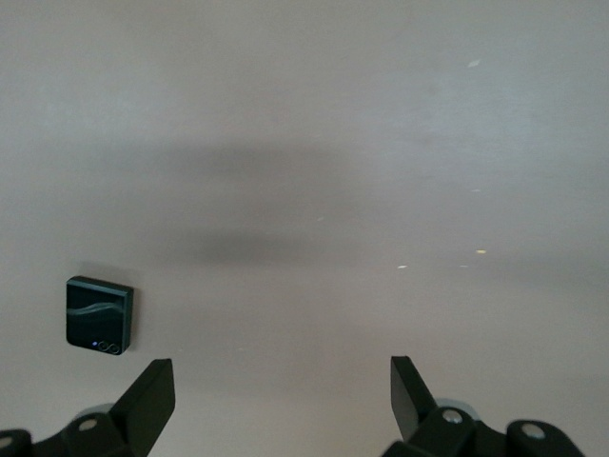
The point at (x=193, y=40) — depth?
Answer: 35.3 cm
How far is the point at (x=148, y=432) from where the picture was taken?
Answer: 12.5 cm
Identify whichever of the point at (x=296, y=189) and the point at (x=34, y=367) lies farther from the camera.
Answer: the point at (x=34, y=367)
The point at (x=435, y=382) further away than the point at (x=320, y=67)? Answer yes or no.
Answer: yes
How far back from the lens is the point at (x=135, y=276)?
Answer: 41.5 cm
